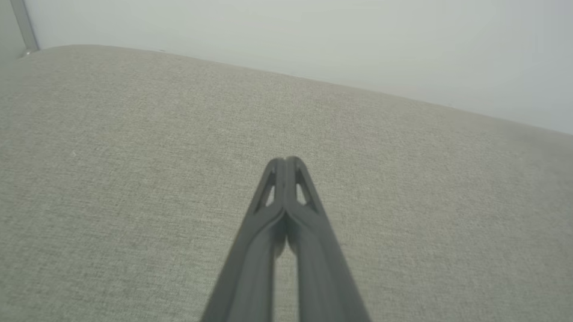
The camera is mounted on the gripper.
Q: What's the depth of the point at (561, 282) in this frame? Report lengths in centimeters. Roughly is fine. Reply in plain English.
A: The point at (561, 282) is at a depth of 23 cm.
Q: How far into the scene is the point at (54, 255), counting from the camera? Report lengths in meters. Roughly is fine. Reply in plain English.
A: The distance between the lens and the point at (54, 255) is 0.19 m.
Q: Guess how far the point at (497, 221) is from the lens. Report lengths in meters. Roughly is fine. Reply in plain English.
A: Measured from the camera, the point at (497, 221) is 0.26 m away.
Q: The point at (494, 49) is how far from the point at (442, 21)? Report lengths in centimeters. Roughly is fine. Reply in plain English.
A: distance from the point at (442, 21) to the point at (494, 49) is roughly 13 cm
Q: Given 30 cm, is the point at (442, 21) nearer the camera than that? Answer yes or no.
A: No.
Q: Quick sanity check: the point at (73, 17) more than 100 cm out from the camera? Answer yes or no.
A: No.
